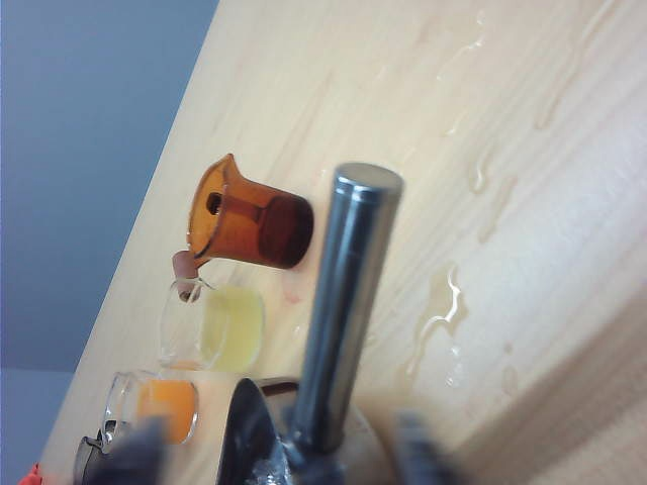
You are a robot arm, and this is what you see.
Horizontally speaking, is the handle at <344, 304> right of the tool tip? Yes.
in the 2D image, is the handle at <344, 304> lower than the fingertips No.
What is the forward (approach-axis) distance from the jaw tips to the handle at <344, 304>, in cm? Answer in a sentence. Along where the gripper points, the separation between its tips and the handle at <344, 304> is 4 cm.
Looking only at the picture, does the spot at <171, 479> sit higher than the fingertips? No.
